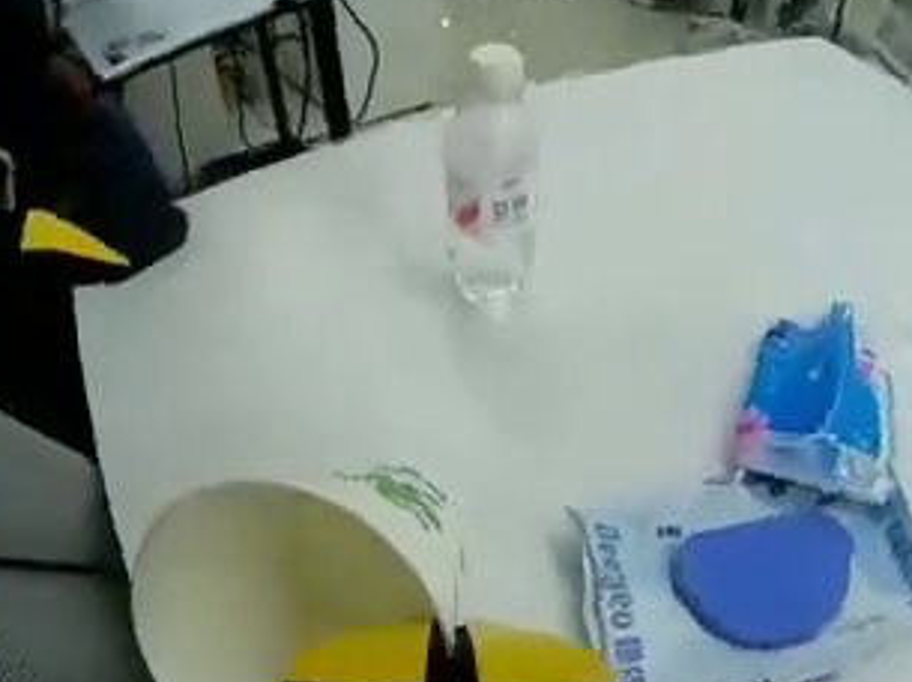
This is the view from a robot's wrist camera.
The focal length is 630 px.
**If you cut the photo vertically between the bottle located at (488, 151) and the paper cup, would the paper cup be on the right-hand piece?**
No.

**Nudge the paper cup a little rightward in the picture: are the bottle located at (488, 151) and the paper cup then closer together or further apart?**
Closer together.

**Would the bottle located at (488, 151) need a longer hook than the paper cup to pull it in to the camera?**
Yes.

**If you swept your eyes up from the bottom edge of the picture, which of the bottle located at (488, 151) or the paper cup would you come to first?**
The paper cup.

